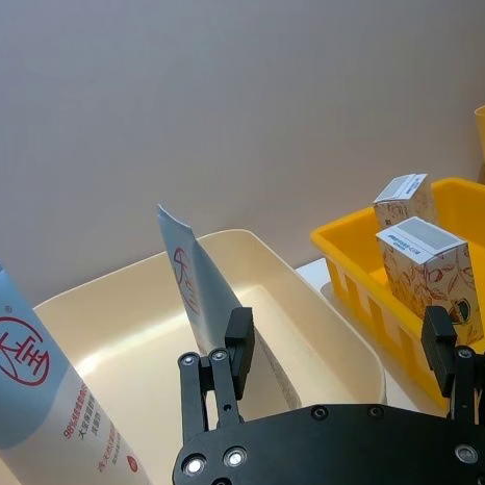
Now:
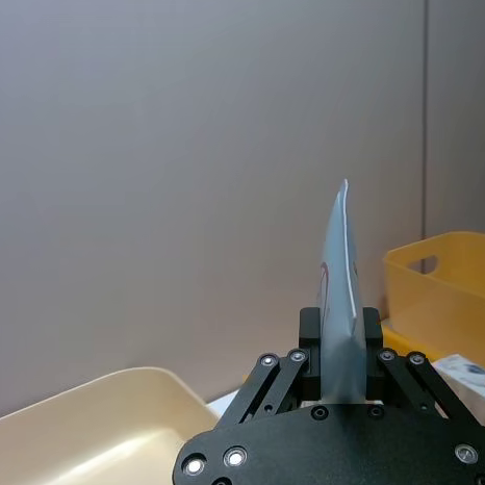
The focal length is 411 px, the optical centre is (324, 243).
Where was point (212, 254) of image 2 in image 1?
[278, 120]
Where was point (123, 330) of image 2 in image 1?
[207, 197]
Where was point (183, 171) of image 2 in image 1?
[233, 35]
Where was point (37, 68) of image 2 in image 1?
out of view
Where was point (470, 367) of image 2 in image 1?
out of view
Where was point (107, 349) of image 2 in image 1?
[197, 214]
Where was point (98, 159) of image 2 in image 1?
[152, 34]
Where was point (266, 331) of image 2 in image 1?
[348, 199]
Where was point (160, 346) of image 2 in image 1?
[244, 212]
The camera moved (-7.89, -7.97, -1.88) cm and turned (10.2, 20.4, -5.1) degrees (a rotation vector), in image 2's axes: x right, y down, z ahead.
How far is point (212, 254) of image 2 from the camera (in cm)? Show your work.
Match in image 1: (278, 120)
Lens distortion: small
With the camera's turn undone = (278, 120) rotated by (-10.2, -20.4, 5.1) degrees = (131, 178)
Parallax in x = 131 - 212 = -81 px
Pixels from centre = 131 - 324 = -193 px
Depth = (focal length * move right - pixels from centre * move ahead) / parallax = (411 * (-7.89) - (-193) * (-1.88)) / (-81) = (-3242.79 - 362.84) / (-81) = -3605.63 / (-81) = 44.5 cm
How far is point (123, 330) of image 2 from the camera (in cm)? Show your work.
Match in image 1: (207, 197)
Lens distortion: small
With the camera's turn undone = (207, 197) rotated by (-10.2, -20.4, 5.1) degrees = (26, 250)
Parallax in x = 26 - 123 = -97 px
Pixels from centre = 26 - 324 = -298 px
Depth = (focal length * move right - pixels from centre * move ahead) / parallax = (411 * (-7.89) - (-298) * (-1.88)) / (-97) = (-3242.79 - 560.24) / (-97) = -3803.03 / (-97) = 39.2 cm
